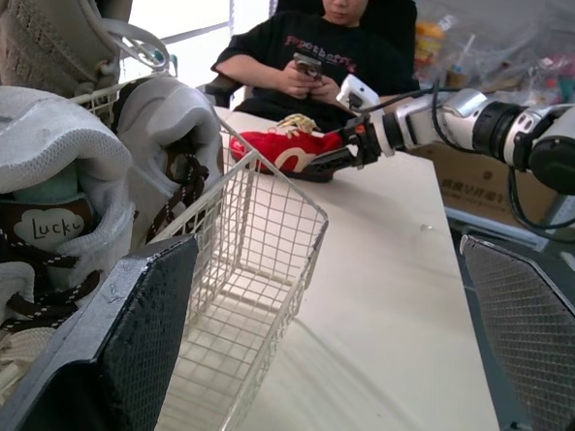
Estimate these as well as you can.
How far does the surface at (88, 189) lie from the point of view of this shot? 14.9 centimeters
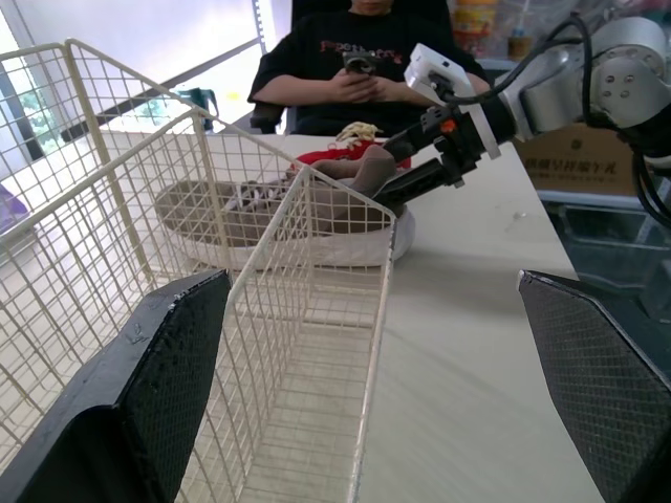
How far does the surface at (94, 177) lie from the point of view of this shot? 22.7 centimeters
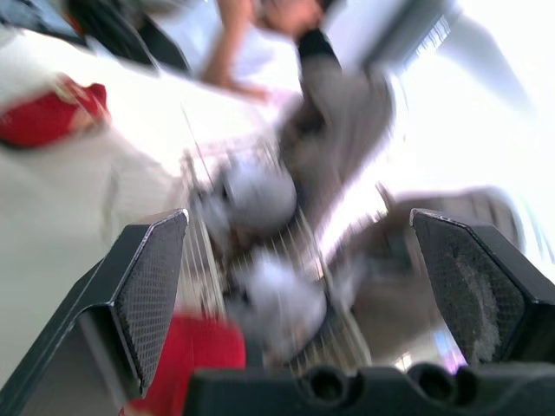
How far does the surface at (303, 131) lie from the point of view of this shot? 30.2 centimeters
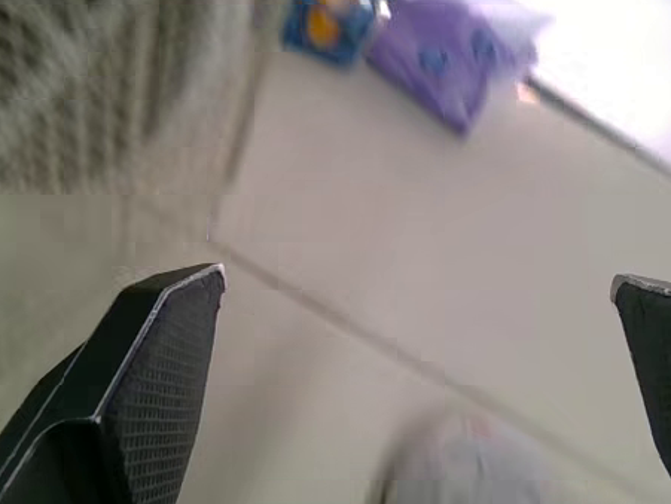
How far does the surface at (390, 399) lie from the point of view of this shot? 31.1 centimeters
